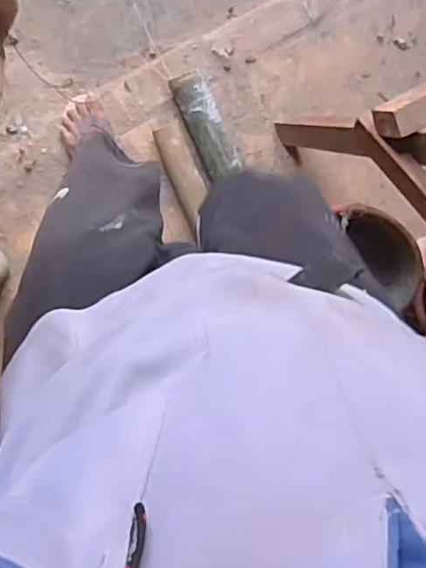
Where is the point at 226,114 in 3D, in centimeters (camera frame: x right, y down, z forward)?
(2.8, -35.4, 119.8)

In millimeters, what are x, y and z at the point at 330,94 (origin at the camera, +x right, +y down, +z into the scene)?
(250, -407, 1240)

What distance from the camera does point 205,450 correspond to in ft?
0.739

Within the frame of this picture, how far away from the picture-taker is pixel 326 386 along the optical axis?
0.264 m

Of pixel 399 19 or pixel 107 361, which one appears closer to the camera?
pixel 107 361

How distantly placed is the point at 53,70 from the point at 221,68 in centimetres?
35.2

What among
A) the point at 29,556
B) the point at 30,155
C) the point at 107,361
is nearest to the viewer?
the point at 29,556

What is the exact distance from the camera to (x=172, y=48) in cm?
116.8

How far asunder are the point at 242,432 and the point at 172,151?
38.23 inches

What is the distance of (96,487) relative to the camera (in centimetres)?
21.9

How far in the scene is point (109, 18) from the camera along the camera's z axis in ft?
3.859

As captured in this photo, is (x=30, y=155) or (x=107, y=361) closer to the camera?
(x=107, y=361)

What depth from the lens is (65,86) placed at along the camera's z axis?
117.9 centimetres

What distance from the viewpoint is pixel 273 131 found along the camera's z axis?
1.228m

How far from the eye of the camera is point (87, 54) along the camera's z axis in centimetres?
118.3

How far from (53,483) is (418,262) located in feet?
3.283

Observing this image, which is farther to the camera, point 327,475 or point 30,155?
point 30,155

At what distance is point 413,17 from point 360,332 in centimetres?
114.3

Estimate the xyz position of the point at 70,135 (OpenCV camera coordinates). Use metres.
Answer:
(-0.286, -0.300, 1.141)

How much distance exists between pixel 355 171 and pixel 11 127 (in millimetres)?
737

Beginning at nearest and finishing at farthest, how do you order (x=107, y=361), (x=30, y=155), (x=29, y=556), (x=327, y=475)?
(x=29, y=556)
(x=327, y=475)
(x=107, y=361)
(x=30, y=155)

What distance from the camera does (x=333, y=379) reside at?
0.268m

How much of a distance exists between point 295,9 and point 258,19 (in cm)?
7.8
